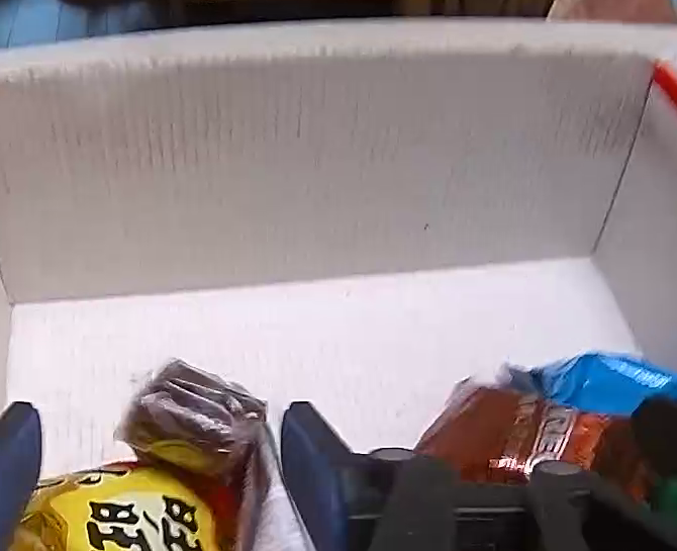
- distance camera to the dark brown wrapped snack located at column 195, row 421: 0.197 metres
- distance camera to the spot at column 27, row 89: 0.235 metres
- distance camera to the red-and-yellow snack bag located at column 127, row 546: 0.168 metres
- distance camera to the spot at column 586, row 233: 0.342 metres
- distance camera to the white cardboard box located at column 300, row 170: 0.285 metres
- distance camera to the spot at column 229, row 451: 0.196 metres
